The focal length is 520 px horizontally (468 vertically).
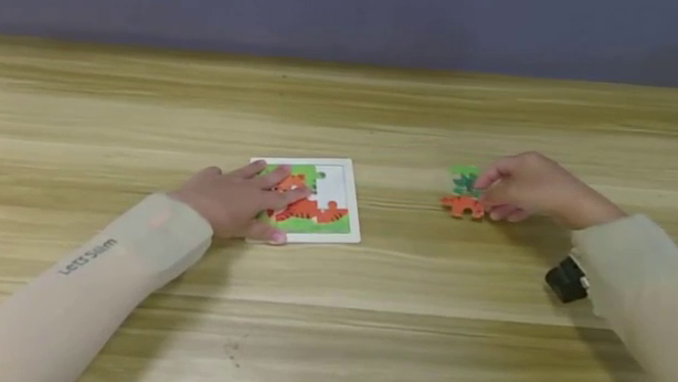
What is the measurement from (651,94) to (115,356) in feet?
2.27

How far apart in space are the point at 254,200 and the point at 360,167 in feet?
0.47

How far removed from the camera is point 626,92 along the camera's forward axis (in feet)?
2.21

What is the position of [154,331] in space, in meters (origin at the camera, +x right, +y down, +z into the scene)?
(-0.152, 0.128, 0.430)

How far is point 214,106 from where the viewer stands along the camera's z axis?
57.6cm

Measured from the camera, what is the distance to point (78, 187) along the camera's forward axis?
49.2cm

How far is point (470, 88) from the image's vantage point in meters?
0.65

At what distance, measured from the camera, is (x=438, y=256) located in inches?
19.63

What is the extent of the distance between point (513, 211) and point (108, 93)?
461 millimetres

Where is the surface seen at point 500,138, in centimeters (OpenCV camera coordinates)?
(18.5, -6.8, 60.6)

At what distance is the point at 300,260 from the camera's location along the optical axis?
47.7 centimetres

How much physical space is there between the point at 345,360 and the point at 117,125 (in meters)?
0.35

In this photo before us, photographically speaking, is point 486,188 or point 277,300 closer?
point 277,300

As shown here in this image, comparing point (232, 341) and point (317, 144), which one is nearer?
point (232, 341)

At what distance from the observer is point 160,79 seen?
1.937 ft

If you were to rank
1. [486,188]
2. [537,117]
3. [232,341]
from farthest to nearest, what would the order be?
[537,117] > [486,188] > [232,341]

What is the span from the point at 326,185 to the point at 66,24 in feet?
1.28

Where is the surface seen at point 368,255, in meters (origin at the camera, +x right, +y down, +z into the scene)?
(0.027, 0.065, 0.489)

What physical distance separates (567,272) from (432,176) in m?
0.17

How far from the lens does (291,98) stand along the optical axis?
0.60 metres

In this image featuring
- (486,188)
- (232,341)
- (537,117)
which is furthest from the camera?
(537,117)

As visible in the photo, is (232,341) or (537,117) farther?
(537,117)

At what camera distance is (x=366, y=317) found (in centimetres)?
45.6
